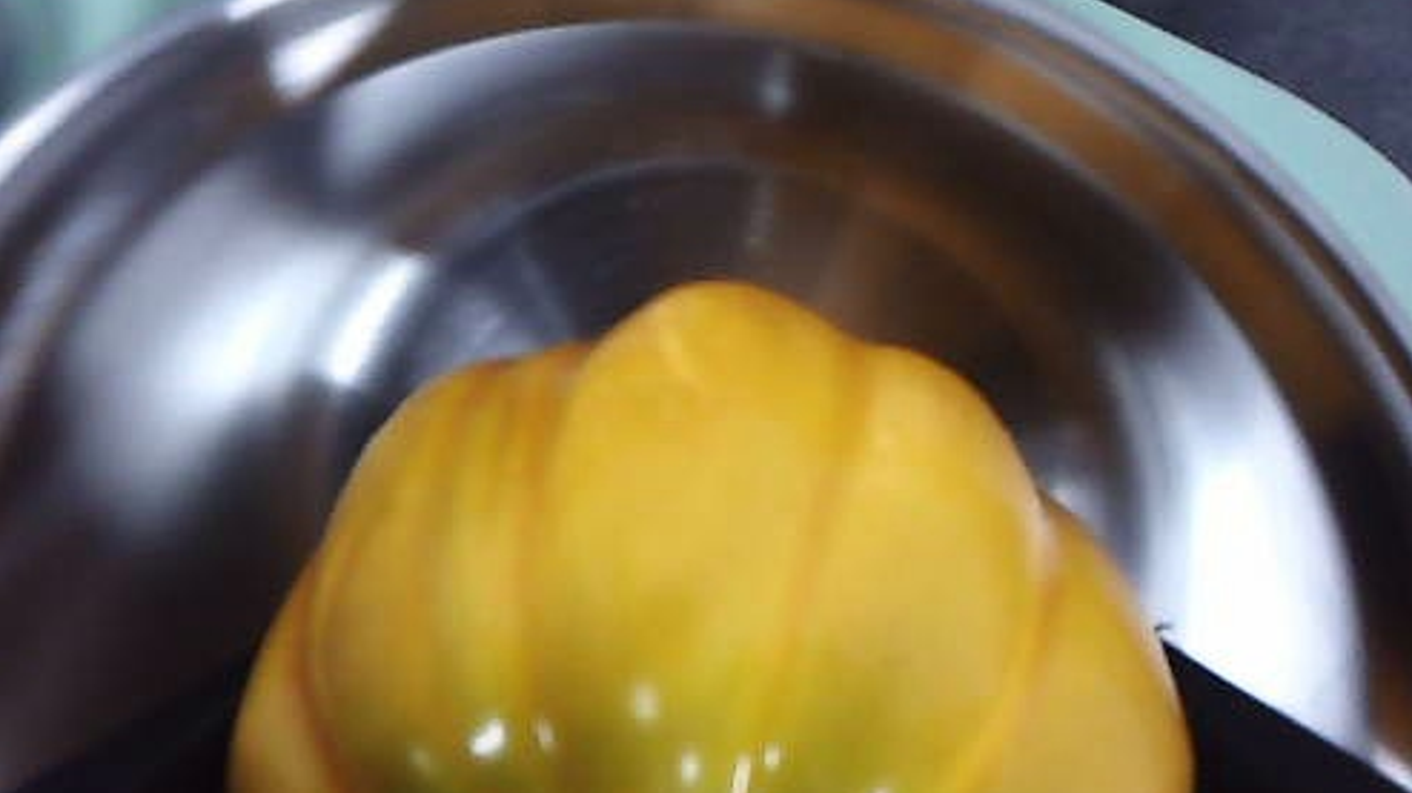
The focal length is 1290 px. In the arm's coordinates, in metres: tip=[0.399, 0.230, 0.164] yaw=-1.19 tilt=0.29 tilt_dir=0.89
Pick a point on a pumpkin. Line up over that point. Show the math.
Pumpkin: pixel (711, 677)
Spot straight below the gripper: (715, 681)
Gap right in the picture ~ 0.005 m
Gap up in the picture ~ 0.017 m
Picture right, in the arm's axes = (cos(yaw), sin(yaw)) = (cos(-1.19), sin(-1.19)) = (0.372, -0.928)
Picture up, in the arm's axes = (-sin(yaw), cos(yaw)) = (0.928, 0.372)
Move = gap right * picture right + gap up * picture up = 0.005 * (0.372, -0.928) + 0.017 * (0.928, 0.372) = (0.018, 0.002) m
Target = tip + move = (0.399, 0.230) + (0.018, 0.002) = (0.417, 0.232) m
Length of the move = sqrt(0.018**2 + 0.002**2) = 0.018 m
Lined up to begin with (within 0.02 m)? 0.018 < 0.02, so yes
